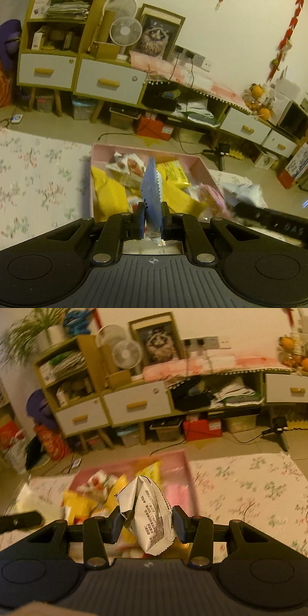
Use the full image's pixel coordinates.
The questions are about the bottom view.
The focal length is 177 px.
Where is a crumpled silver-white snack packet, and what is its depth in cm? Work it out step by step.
Location: (146, 511)
Edges: (129, 484), (168, 547)
Span in the image = √((168 − 129)² + (547 − 484)²) = 74 px
Physical span ≈ 5.6 cm
Depth = focal length × physical span / span in the image = 177 × 5.6 / 74 = 13.4 cm
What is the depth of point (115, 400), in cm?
95.9
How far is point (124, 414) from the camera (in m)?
1.012
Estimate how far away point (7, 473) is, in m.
1.616
